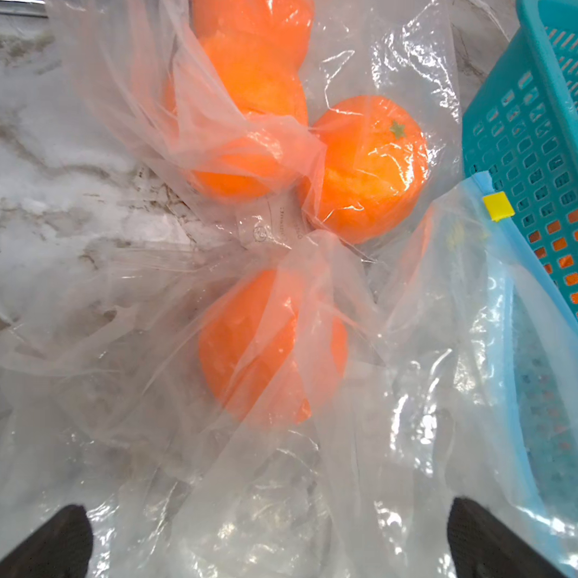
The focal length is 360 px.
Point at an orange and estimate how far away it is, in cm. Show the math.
Location: (375, 168)
Opposite edges: (326, 150), (418, 196)
Apparent span = sqrt((418 - 326)^2 + (196 - 150)^2) = 103 px
True span ≈ 5.5 cm
Depth = focal length * true span / apparent span = 360 * 5.5 / 103 = 19.2 cm
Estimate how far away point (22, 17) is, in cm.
20.5
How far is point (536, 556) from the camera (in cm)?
7.2
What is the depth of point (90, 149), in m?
0.202
